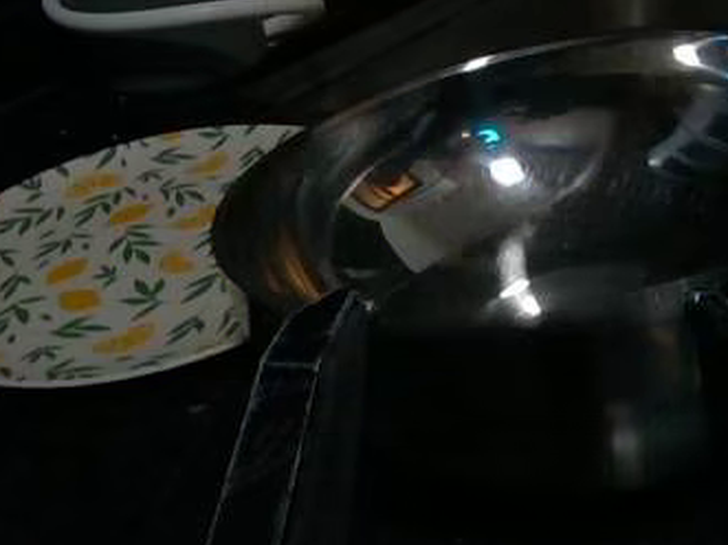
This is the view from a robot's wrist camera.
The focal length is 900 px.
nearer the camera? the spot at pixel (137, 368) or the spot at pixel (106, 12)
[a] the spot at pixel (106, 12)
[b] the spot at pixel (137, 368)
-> [b]
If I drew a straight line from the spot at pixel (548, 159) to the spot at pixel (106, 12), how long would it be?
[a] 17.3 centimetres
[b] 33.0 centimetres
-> [b]
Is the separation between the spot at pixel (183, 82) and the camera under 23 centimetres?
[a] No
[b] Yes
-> [a]
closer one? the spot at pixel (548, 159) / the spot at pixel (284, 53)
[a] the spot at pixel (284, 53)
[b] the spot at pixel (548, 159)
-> [b]
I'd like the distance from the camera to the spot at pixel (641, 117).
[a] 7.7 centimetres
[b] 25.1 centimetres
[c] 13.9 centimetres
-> [b]
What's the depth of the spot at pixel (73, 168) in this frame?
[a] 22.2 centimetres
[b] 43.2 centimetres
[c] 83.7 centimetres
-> [b]
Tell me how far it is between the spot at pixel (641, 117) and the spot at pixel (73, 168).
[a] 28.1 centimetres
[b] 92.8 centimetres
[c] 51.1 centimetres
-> [a]
